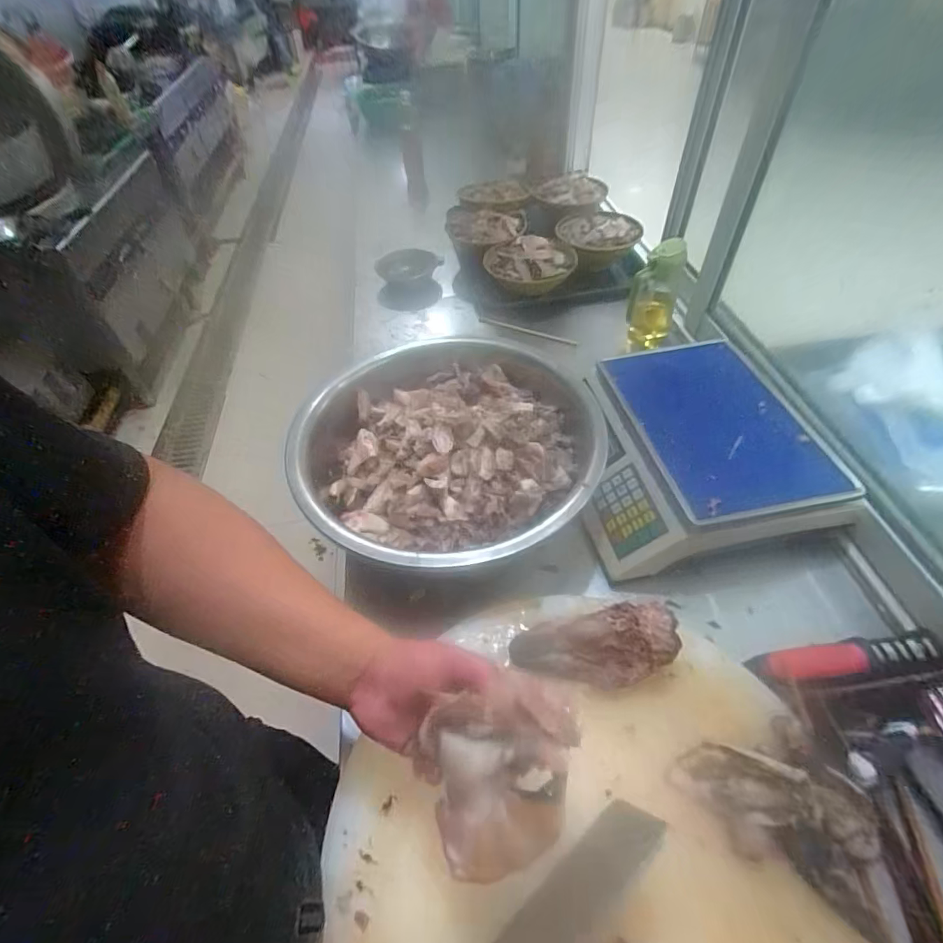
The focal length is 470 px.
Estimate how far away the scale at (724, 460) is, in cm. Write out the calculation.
Edges: (584, 511), (863, 509)
Physical span ≈ 39.5 cm
Apparent span = √((863 − 584)² + (511 − 509)²) = 279 px
Distance = focal length × physical span ÷ apparent span = 470 × 39.5 ÷ 279 = 66.5 cm
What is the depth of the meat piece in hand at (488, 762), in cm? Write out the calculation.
Edges: (506, 667), (504, 878)
Physical span ≈ 14.7 cm
Apparent span = √((506 − 504)² + (878 − 667)²) = 211 px
Distance = focal length × physical span ÷ apparent span = 470 × 14.7 ÷ 211 = 32.7 cm
